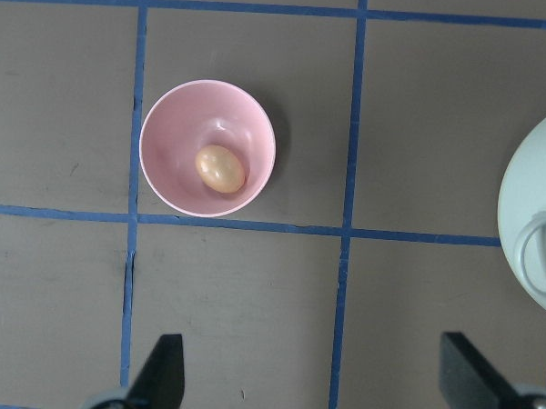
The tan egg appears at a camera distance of 16.9 inches.
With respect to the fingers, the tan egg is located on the left.
